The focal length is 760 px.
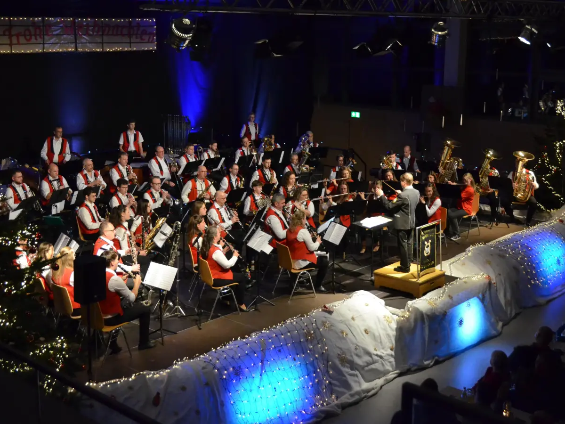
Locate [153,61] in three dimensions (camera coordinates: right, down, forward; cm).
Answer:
(-283, -330, 1657)

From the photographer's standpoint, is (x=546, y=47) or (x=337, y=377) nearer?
(x=337, y=377)

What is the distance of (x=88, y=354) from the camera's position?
671 cm

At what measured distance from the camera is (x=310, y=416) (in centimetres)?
694

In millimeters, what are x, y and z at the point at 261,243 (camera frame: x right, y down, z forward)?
(-250, 370, 8817)

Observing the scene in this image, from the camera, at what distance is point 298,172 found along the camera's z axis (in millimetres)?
13341

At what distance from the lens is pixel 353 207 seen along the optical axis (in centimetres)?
989

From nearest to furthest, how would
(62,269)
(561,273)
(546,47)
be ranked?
(62,269)
(561,273)
(546,47)

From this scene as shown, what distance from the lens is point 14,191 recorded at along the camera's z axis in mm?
10970

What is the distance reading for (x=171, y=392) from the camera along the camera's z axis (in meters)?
6.03

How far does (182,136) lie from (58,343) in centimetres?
1120

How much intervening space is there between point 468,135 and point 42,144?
8.78 metres

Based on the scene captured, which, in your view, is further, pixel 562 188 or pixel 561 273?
pixel 562 188

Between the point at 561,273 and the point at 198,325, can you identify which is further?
the point at 561,273

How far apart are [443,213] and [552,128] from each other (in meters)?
3.53

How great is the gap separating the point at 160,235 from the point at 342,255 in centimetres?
347

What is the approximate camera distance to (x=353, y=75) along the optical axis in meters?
18.9

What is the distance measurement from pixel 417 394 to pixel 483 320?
623cm

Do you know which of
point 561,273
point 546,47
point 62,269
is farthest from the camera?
point 546,47

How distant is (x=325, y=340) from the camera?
7.26 m

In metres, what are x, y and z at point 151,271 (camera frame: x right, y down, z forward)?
(-1.30, 0.59, 7.53)

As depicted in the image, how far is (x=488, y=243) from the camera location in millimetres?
10171

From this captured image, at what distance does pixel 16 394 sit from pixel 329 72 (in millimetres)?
15597
